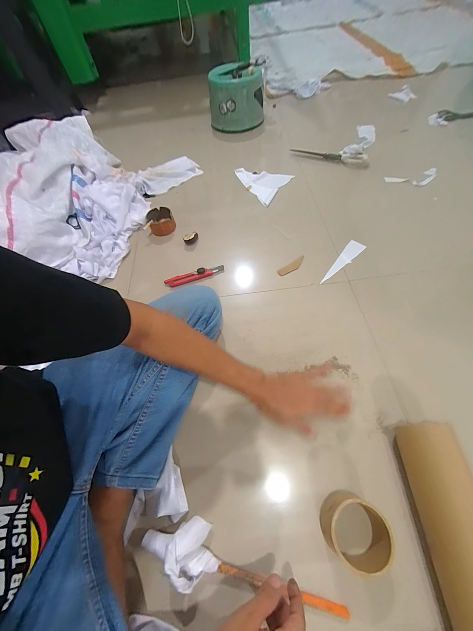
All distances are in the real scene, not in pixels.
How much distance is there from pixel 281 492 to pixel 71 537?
12.53 inches

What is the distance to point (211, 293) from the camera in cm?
50.9

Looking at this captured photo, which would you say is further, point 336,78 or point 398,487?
point 336,78

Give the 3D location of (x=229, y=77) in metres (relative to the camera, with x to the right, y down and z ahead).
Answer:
(-0.033, -1.041, 1.058)

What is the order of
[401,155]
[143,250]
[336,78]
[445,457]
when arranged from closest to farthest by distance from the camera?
1. [445,457]
2. [143,250]
3. [401,155]
4. [336,78]

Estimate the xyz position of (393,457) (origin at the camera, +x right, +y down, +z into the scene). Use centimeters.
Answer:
(28.3, 25.6, 43.7)

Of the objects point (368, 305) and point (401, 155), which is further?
point (401, 155)

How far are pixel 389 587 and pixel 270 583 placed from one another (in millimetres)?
194

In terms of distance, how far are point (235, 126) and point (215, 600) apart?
1473mm

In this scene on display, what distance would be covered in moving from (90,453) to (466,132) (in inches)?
64.19

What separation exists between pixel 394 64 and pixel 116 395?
90.48 inches

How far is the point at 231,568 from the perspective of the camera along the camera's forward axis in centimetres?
37.5

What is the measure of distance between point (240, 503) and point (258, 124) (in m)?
1.454

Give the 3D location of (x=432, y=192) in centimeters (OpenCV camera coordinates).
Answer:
(64.1, -40.1, 79.1)

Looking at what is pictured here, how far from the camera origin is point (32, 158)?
0.836 m

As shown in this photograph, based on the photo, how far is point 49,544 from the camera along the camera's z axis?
1.032ft

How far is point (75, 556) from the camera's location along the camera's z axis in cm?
31.6

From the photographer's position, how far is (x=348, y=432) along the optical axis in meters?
0.457

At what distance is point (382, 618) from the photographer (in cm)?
34.4

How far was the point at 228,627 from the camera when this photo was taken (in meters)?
0.266

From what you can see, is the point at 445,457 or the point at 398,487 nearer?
the point at 445,457

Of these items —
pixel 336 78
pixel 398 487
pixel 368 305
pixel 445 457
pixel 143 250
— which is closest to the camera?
pixel 445 457

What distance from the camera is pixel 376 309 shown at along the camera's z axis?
613 millimetres
